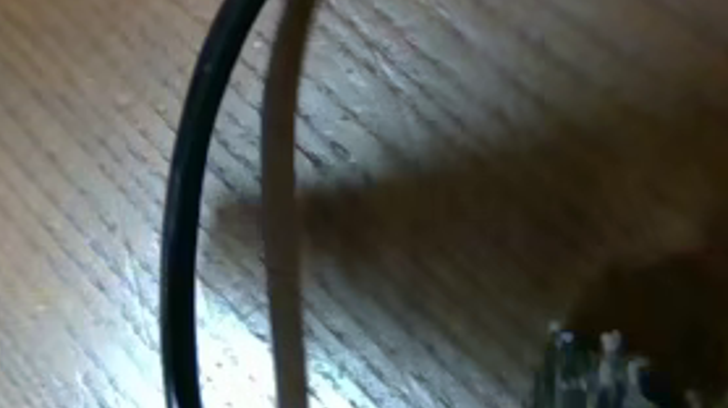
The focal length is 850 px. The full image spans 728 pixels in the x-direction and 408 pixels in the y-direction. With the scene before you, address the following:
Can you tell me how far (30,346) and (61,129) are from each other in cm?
3.8

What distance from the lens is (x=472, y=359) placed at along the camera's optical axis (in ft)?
0.352

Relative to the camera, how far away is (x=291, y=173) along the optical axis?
0.111 metres

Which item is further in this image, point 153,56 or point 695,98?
point 153,56

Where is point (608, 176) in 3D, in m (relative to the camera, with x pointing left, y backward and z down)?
(-0.026, -0.098, -0.003)

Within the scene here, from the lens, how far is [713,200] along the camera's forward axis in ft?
0.310

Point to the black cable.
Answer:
(205, 105)

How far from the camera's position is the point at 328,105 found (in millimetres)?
108

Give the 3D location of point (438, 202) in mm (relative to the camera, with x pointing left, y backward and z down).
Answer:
(-8, -105, 0)

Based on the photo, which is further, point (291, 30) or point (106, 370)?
point (106, 370)

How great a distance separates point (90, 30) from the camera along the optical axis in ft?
0.390

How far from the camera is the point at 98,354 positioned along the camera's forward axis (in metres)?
0.130

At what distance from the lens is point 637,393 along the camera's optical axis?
0.286ft

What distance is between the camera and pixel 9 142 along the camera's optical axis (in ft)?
0.423

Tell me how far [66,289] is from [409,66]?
0.066 metres

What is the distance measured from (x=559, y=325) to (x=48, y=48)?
8.1 centimetres
